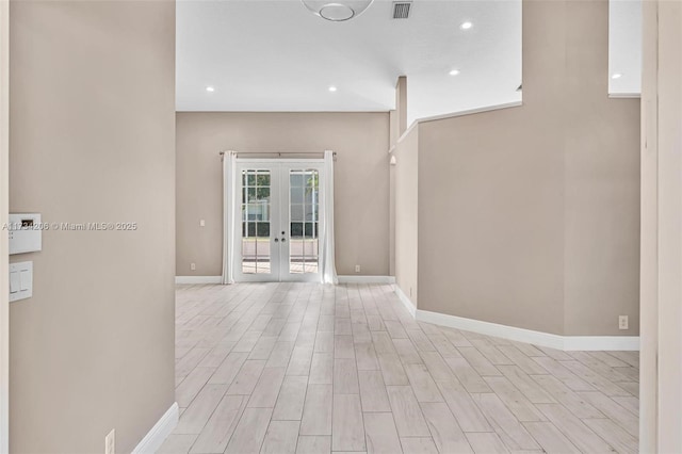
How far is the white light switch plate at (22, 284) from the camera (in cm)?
113.6
